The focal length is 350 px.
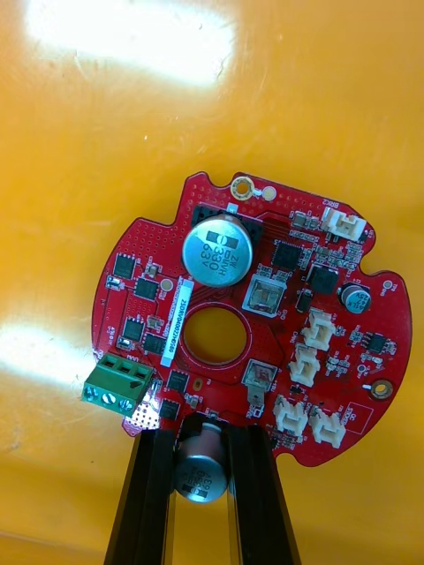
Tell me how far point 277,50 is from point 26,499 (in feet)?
0.581

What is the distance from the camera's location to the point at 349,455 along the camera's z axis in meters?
0.124

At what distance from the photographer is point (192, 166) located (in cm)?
9.7

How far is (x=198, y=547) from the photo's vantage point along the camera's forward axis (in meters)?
0.139

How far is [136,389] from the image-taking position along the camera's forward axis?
0.096m

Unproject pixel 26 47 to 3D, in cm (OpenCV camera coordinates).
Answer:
(-4.6, -5.9, 8.9)

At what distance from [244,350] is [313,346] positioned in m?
0.020

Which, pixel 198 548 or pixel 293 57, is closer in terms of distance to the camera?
pixel 293 57

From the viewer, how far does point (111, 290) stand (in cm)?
10.0

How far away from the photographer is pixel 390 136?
0.303ft

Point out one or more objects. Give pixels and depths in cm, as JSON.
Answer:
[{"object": "yellow bins", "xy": [124, 35], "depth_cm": 8.8}]

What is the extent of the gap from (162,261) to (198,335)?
0.081 ft

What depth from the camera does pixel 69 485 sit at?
0.434 feet

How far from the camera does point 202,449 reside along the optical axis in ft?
0.306

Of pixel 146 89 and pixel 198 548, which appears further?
pixel 198 548

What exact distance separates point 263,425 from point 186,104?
0.096 meters

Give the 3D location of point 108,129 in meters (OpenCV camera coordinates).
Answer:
(-0.026, -0.040, 0.095)
